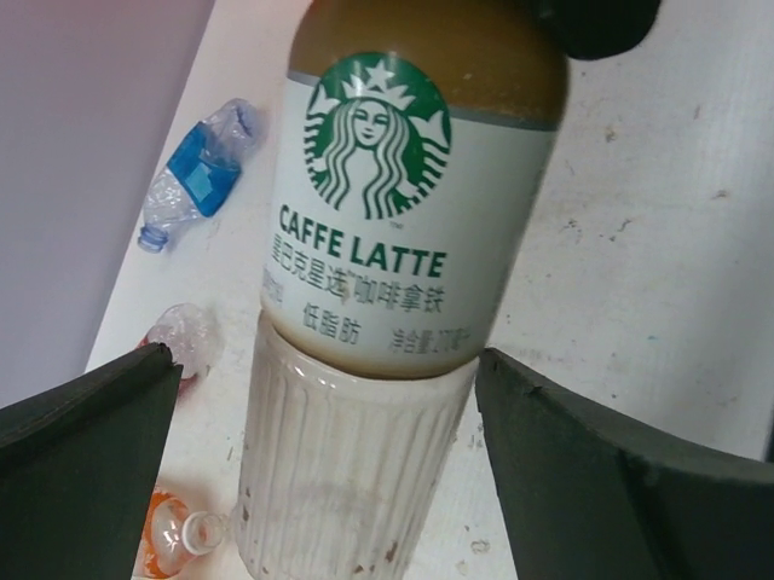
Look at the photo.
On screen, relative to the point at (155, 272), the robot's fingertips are lower.
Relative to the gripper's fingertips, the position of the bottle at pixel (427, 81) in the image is higher.
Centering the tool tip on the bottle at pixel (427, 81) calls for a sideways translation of 1.8 cm to the right.
